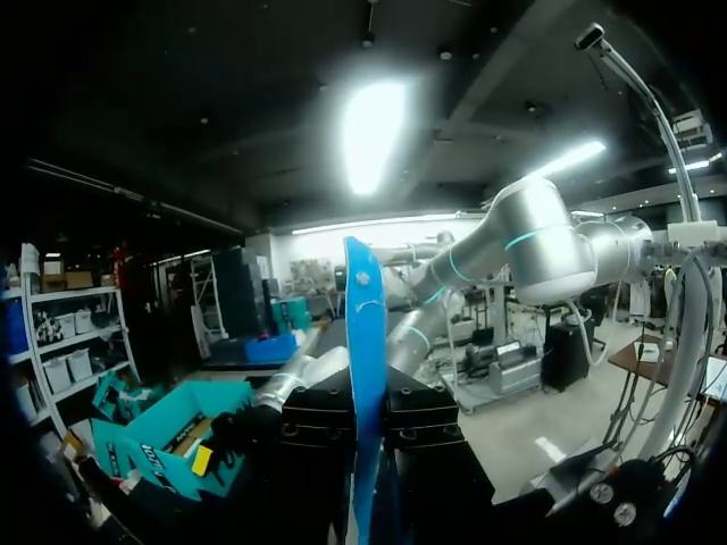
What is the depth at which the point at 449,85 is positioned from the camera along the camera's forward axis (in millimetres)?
1951

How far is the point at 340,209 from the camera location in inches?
220.41

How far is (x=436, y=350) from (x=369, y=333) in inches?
121.84

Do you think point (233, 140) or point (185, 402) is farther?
point (233, 140)

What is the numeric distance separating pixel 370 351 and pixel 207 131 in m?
3.461

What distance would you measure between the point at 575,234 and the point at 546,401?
73.45 inches

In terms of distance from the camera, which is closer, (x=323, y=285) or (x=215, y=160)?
(x=215, y=160)

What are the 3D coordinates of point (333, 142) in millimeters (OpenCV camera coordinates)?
(-559, -2063, 3154)

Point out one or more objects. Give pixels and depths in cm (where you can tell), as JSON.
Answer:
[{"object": "teal shoebox", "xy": [155, 437]}, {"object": "insole", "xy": [364, 363], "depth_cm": 8.7}]

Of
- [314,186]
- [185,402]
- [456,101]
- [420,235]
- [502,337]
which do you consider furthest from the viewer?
[420,235]

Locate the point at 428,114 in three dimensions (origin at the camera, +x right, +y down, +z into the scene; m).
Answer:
(0.739, -2.112, 2.463)

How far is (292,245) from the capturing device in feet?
19.520

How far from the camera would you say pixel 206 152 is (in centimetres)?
241.1

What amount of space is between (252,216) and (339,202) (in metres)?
2.209

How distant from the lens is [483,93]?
1804mm

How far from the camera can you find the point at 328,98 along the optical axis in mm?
2119

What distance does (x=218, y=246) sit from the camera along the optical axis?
4923 millimetres

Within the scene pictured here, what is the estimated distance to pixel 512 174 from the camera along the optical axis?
13.541ft
